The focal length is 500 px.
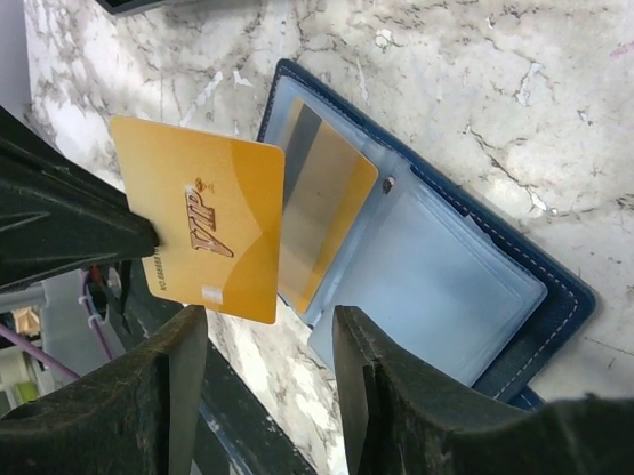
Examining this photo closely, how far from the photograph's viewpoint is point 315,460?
10.33 inches

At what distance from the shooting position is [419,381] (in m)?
0.087

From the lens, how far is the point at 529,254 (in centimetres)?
15.1

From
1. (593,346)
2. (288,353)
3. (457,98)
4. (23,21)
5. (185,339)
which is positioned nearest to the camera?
(185,339)

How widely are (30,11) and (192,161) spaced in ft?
1.852

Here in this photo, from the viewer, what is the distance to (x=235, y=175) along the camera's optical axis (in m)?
0.147

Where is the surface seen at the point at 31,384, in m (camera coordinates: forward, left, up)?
(2.344, 1.411, -0.725)

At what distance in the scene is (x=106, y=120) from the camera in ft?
1.382

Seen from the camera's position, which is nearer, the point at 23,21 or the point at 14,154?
the point at 14,154

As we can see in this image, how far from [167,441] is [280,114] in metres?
0.154

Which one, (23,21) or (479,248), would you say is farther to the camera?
(23,21)

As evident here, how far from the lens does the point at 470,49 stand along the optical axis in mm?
158

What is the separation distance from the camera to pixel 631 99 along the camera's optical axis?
12.7 centimetres

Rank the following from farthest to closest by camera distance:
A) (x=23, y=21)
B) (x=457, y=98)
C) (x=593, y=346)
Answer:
(x=23, y=21), (x=457, y=98), (x=593, y=346)

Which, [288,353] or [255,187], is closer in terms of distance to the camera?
[255,187]

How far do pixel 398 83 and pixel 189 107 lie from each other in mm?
166

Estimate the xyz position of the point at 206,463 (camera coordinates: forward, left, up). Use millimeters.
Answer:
(378, 87, -177)

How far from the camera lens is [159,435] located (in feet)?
0.304

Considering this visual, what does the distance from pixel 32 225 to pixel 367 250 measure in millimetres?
124

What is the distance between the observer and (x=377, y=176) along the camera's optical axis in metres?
0.186

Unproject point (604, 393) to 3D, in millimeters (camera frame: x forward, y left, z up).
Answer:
(143, -82, -45)

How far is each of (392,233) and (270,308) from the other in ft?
0.178

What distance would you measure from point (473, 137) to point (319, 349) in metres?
0.128
